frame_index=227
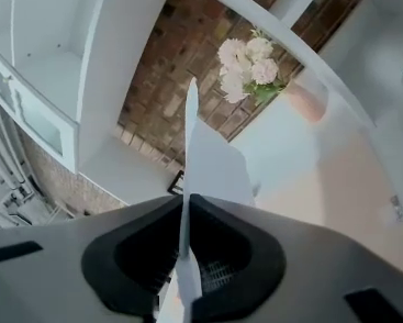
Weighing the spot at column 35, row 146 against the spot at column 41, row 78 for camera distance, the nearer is the spot at column 41, row 78.
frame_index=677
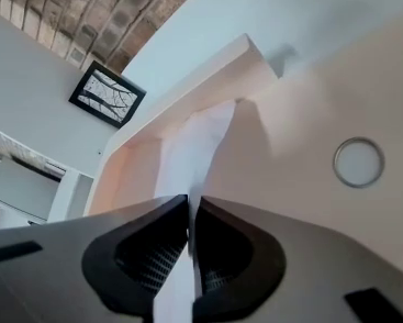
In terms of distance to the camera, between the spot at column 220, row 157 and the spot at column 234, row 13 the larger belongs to the spot at column 234, row 13.
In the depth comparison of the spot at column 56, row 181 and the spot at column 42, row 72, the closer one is the spot at column 42, row 72.
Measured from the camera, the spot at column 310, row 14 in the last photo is 118 mm away.
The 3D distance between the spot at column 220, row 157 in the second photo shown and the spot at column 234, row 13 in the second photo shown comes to 249 mm.
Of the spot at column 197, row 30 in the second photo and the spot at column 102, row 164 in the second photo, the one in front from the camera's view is the spot at column 102, row 164 in the second photo.
